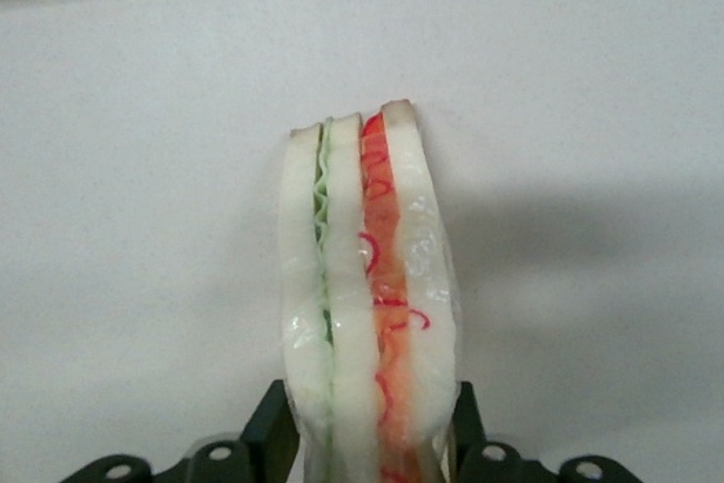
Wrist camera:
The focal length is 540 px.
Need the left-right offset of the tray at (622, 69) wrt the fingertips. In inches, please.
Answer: right: 3.6 inches
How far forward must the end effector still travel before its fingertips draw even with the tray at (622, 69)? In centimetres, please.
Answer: 5.3 centimetres
